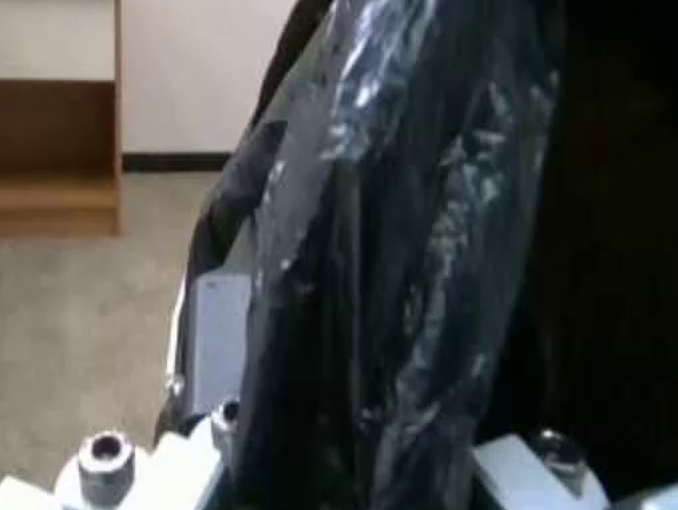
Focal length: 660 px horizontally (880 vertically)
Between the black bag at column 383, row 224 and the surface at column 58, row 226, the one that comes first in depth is the black bag at column 383, row 224.
